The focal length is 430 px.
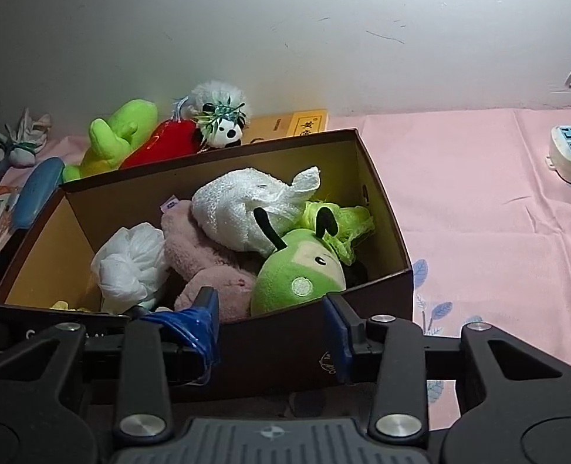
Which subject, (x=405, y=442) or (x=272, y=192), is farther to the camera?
(x=272, y=192)

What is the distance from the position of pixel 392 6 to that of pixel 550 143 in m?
0.29

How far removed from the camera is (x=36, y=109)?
783 millimetres

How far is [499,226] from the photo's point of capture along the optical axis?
427mm

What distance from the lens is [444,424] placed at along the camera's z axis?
281 millimetres

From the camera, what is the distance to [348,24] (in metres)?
0.58

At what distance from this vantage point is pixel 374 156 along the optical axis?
0.58 metres

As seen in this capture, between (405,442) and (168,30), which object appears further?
(168,30)

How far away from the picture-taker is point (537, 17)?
1.674 feet

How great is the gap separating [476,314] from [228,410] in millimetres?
222

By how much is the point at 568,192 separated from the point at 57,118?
893mm

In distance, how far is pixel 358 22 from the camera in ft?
1.91

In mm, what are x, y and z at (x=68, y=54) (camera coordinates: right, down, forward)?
(-403, -322, 692)

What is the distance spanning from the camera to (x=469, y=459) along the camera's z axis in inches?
1.98

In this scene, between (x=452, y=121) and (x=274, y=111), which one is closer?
(x=452, y=121)

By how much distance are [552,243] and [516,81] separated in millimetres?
322

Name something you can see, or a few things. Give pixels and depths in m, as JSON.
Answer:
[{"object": "box", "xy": [381, 297], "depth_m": 0.263}, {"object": "pink sheet", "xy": [539, 250], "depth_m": 0.386}]

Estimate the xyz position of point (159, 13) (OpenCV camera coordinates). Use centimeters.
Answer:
(-20.1, -34.8, 62.0)
